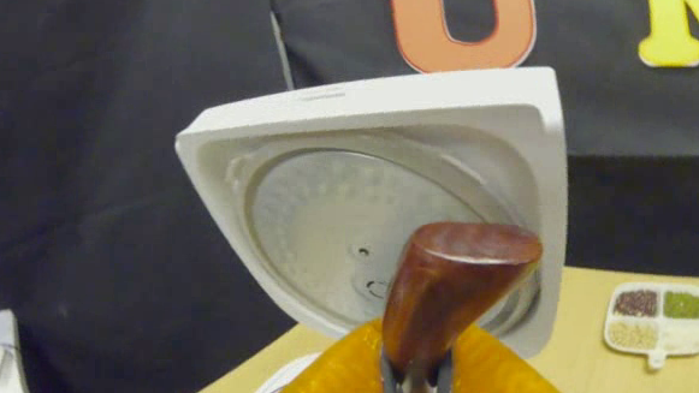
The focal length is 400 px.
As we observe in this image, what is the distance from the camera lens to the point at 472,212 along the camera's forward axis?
17.1cm

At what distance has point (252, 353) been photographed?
39.68 inches

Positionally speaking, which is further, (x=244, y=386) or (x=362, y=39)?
(x=362, y=39)

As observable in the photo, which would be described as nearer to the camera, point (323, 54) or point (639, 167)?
point (639, 167)

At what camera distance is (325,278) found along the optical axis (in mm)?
251

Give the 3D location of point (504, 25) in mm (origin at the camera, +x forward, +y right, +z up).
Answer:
(580, 265, 339)

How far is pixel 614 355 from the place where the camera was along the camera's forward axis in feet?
1.207

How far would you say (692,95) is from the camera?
0.431 m

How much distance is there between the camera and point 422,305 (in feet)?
0.285

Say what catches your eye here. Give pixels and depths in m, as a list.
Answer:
- lid (379,200): 0.193 m
- spoon (455,287): 0.081 m

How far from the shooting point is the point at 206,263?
89.0 centimetres

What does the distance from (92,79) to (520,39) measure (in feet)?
3.187

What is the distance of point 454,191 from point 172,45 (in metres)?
0.783

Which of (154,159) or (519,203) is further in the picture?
(154,159)

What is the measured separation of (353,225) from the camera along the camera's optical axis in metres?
0.213

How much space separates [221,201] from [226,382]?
435 mm

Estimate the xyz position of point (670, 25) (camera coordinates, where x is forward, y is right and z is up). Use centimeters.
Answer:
(41.3, 52.0, 31.3)

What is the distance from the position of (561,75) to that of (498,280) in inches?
24.98
